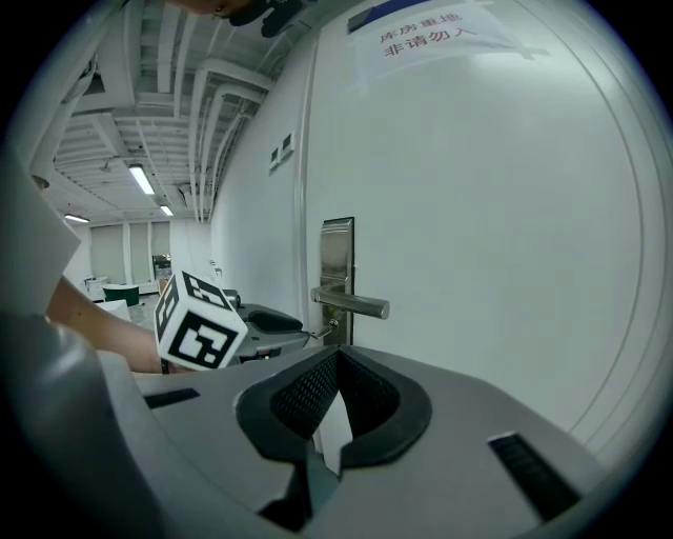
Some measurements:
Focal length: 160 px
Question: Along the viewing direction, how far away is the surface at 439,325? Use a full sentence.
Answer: The surface at 439,325 is at a depth of 18.3 cm.

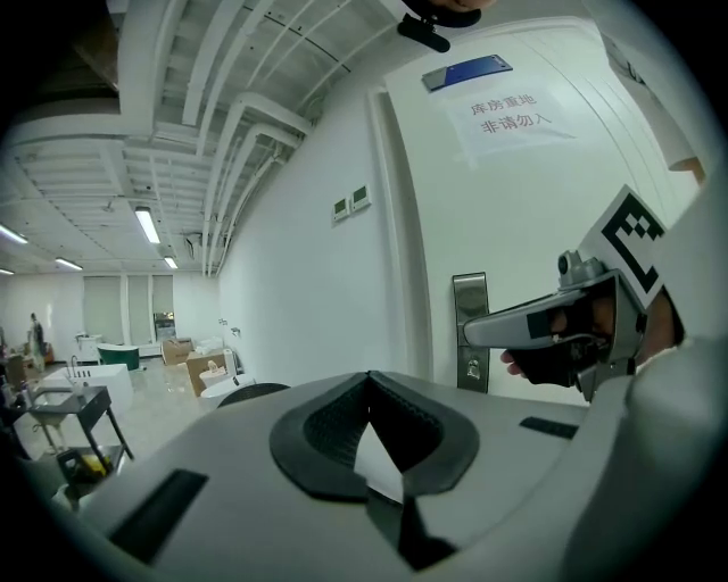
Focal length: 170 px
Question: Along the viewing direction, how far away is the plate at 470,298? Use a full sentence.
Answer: The plate at 470,298 is at a depth of 32.6 cm.

